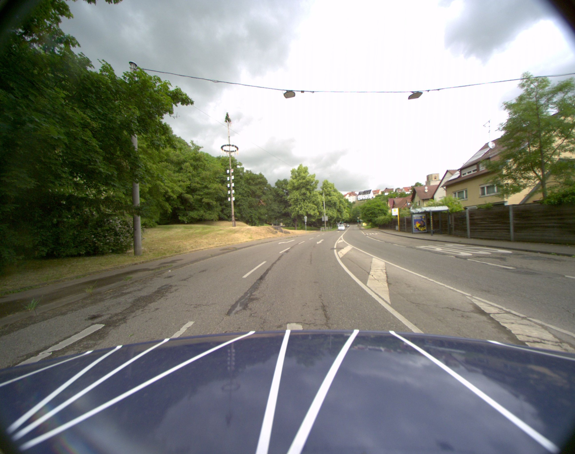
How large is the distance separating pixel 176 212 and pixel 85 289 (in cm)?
4515

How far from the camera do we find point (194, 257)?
11.0m

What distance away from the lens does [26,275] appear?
702 cm

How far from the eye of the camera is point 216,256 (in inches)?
442

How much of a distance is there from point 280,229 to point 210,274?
23722mm

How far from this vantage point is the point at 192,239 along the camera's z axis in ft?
57.9

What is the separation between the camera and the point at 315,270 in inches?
303

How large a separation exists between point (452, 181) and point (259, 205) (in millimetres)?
46011

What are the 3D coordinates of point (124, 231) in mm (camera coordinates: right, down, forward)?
(-8949, 149, 11023)

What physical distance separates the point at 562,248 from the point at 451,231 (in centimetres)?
915

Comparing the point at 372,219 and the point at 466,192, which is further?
the point at 372,219

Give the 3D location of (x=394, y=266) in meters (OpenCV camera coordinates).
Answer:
(4.14, 1.45, 7.92)

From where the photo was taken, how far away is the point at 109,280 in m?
6.70

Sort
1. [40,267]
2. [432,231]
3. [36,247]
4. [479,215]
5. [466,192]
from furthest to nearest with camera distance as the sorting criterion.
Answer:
1. [466,192]
2. [432,231]
3. [479,215]
4. [40,267]
5. [36,247]

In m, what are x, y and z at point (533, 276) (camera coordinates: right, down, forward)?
(7.21, 1.40, 5.95)

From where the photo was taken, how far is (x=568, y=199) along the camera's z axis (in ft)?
28.7

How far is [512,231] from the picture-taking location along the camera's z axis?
11.3 m

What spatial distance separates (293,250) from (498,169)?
13.2m

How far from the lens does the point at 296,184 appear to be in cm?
4449

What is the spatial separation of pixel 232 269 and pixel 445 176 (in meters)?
47.7

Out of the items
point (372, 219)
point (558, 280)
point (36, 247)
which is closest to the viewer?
point (558, 280)

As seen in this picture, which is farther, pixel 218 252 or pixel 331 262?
pixel 218 252
